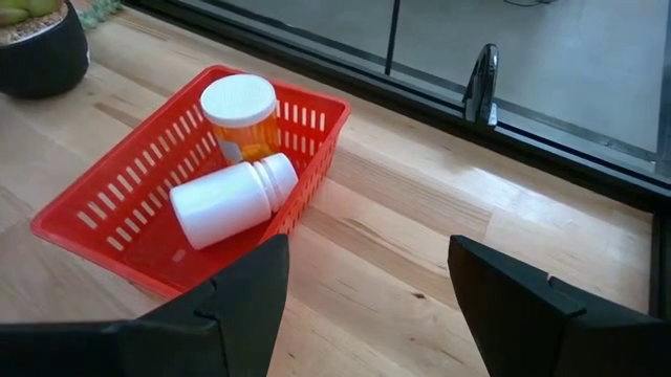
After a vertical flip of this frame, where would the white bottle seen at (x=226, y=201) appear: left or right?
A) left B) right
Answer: A
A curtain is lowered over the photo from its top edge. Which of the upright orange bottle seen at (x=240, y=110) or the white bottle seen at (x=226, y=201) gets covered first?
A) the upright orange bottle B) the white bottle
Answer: A
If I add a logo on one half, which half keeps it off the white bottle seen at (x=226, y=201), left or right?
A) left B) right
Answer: B
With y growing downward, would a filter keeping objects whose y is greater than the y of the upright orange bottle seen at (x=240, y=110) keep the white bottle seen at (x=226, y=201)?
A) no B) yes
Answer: B
